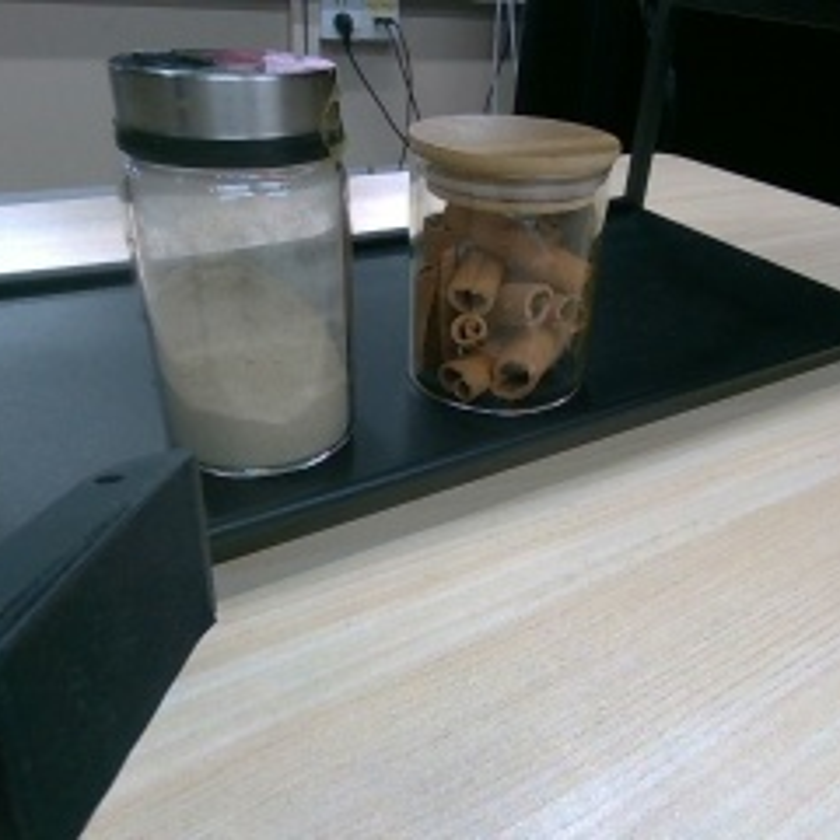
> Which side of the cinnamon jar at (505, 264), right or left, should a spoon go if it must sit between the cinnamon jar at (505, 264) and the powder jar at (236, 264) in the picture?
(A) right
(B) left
B
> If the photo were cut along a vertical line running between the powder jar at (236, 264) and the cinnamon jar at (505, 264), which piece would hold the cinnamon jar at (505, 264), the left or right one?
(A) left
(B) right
B
